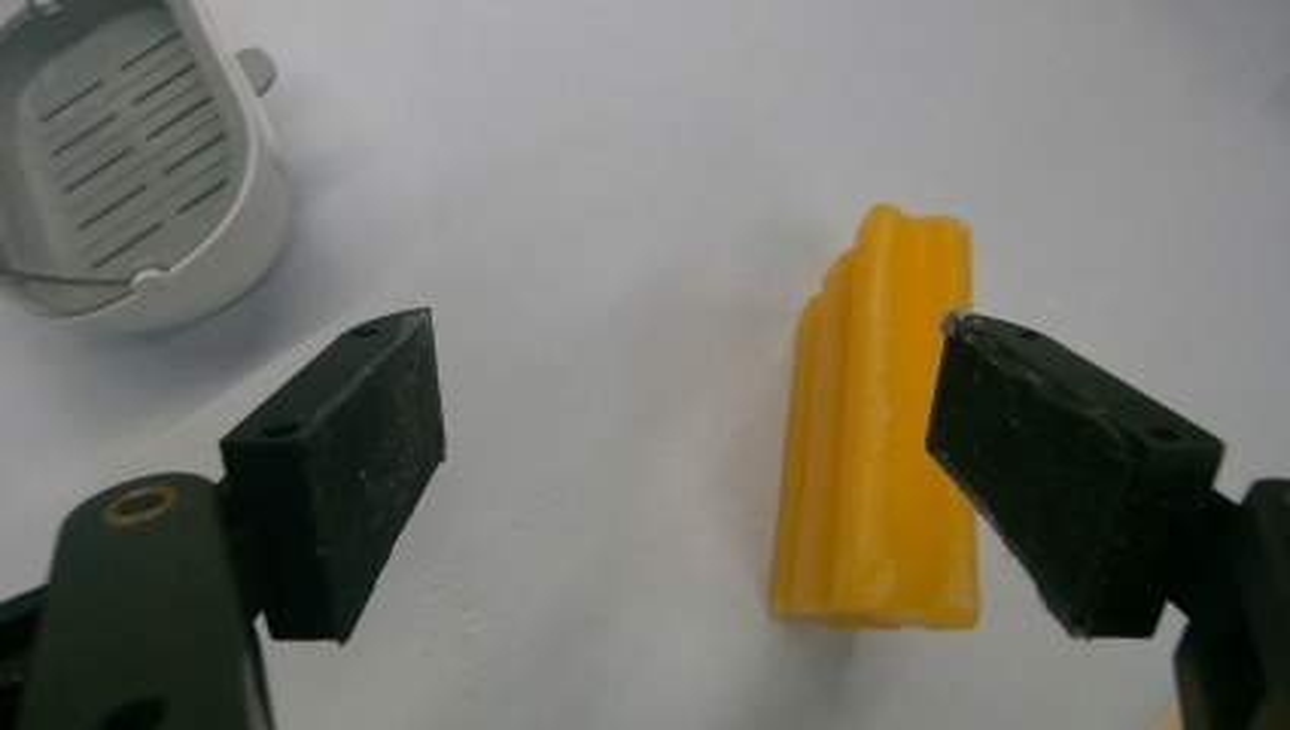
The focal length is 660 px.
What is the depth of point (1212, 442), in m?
0.069
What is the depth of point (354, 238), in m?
0.243
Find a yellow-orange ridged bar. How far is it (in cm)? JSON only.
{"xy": [874, 552], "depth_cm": 14.2}
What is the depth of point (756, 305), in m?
0.244
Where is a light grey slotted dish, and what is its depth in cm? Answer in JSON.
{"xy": [141, 171], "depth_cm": 20.9}
